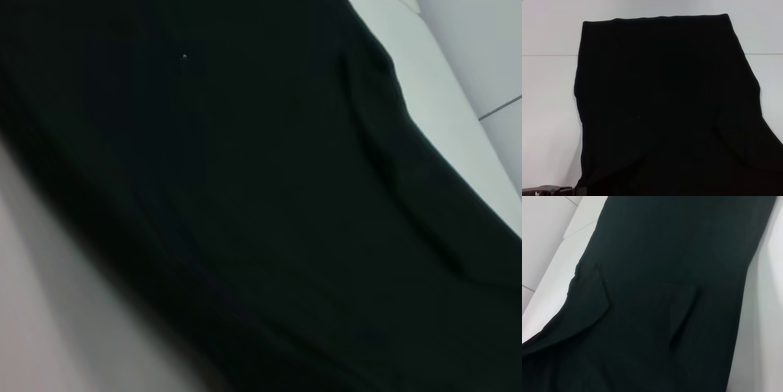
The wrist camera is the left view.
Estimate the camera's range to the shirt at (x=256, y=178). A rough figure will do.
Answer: 35 centimeters from the camera.
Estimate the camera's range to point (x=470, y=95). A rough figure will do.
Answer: 97 centimeters from the camera.
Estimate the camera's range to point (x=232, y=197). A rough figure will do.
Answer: 33 centimeters from the camera.
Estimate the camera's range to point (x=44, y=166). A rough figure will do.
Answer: 25 centimeters from the camera.
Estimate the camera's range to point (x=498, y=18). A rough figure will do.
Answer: 95 centimeters from the camera.
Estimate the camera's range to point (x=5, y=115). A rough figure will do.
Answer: 25 centimeters from the camera.
